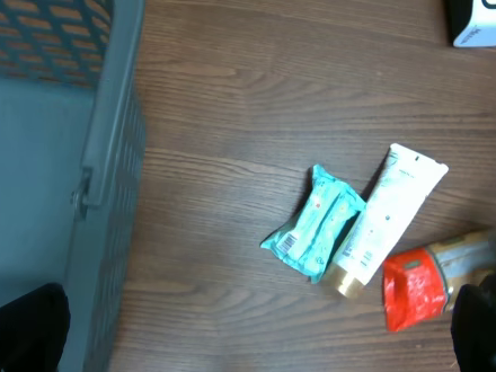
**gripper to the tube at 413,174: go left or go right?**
Right

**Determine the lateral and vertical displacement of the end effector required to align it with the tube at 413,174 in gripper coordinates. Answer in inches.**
7.8 inches right, then 5.1 inches down

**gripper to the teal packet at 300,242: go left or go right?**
Right

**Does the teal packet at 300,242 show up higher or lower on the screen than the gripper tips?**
Higher

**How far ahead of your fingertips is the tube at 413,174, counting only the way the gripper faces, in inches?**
~13.6 inches

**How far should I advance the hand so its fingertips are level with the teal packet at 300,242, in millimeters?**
~291 millimeters

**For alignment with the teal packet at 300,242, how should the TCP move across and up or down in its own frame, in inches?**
2.1 inches right, then 7.7 inches down

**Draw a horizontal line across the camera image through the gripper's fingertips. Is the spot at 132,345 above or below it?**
Below

